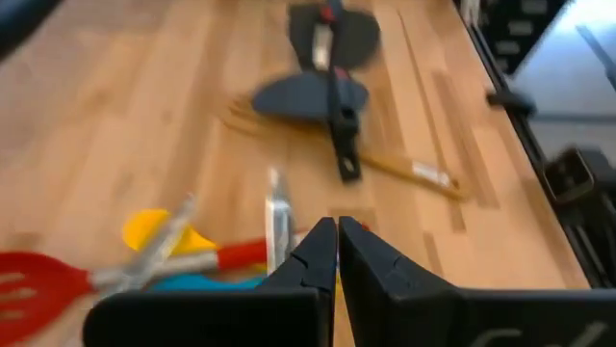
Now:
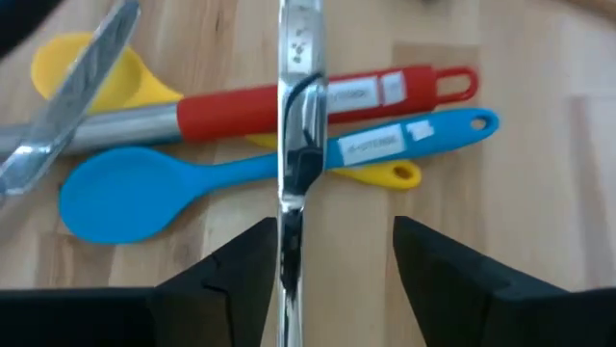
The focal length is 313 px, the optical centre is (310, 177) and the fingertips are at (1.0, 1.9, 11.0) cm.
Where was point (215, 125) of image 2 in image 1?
[237, 261]
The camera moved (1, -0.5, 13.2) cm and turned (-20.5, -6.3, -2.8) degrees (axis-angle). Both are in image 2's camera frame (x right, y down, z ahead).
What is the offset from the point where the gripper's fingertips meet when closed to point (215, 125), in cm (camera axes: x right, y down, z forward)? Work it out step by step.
Match in image 1: (237, 261)
Lens distortion: small
Corrected for the turn = (237, 261) rotated by (20.5, 6.3, 2.8) degrees = (273, 144)
Shift in x = 273 − 215 = 58 px
Pixels from centre = 273 − 310 = -37 px
Depth = (focal length × move right − pixels from centre × move ahead) ÷ shift = (313 × 1 − (-37) × 13.2) ÷ 58 = (313 − (-488.4)) ÷ 58 = 801.4 ÷ 58 = 13.8 cm
Right of the camera = (x − centre x) × depth ÷ focal length = (215 − 310) × 13.8 ÷ 313 = -4.2 cm
Down from the camera = (y − centre y) × depth ÷ focal length = (125 − 177) × 13.8 ÷ 313 = -2.3 cm
From the fingertips = (right, down, depth) − fingertips = (-4.2, -2.3, 13.8) − (1.0, 1.9, 11.0) = (-5.2, -4.2, 2.8) cm
Between the fingers? no
